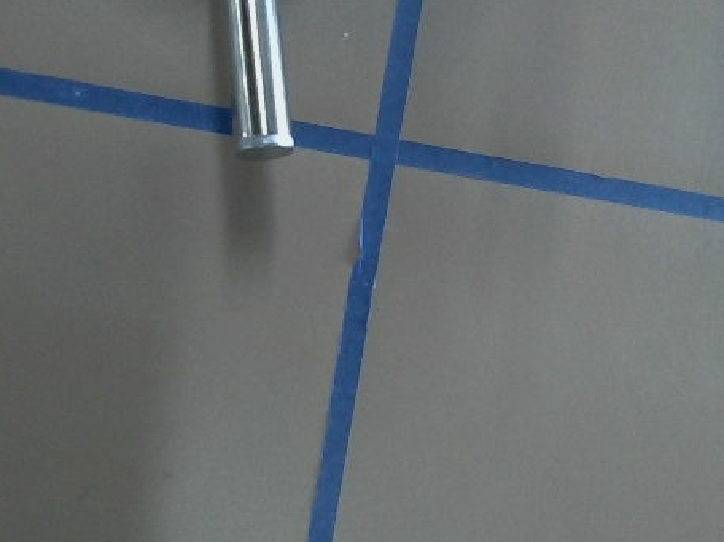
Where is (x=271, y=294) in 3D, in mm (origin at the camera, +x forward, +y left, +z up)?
(282, 35, -9)

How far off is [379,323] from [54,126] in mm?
143

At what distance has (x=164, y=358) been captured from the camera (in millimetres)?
278

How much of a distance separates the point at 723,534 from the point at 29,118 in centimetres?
32.2

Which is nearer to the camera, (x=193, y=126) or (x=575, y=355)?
(x=193, y=126)

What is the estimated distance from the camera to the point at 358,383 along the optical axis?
0.288 metres

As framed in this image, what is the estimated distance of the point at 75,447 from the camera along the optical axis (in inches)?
10.85

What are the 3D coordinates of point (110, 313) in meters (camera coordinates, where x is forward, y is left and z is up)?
(0.275, 0.095, -0.016)

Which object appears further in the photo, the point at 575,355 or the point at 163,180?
the point at 575,355

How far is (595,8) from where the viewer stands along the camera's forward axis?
29.3cm

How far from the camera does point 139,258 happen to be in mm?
275

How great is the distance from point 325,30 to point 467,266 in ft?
0.350

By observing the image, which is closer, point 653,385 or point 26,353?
point 26,353

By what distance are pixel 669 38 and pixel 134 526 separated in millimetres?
285

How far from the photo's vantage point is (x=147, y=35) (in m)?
0.272

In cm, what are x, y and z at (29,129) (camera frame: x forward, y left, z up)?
(26.8, 12.3, 5.2)

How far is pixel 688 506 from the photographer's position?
307 millimetres

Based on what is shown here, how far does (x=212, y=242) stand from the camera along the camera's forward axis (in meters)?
0.279

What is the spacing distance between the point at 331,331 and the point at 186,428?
0.066 meters

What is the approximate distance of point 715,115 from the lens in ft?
0.990

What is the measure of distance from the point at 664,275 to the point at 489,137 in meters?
0.092
